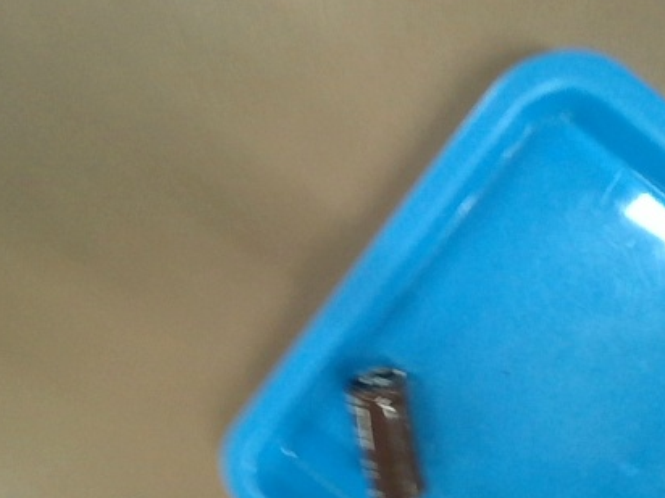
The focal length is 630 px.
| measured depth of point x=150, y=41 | 30.6 centimetres. |
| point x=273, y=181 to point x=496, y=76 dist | 11.2 centimetres. |
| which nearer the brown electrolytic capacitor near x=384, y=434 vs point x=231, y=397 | The brown electrolytic capacitor near x=384, y=434. |
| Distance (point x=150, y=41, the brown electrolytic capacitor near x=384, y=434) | 21.2 centimetres. |
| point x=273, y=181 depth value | 30.4 centimetres. |
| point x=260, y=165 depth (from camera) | 30.5 centimetres. |
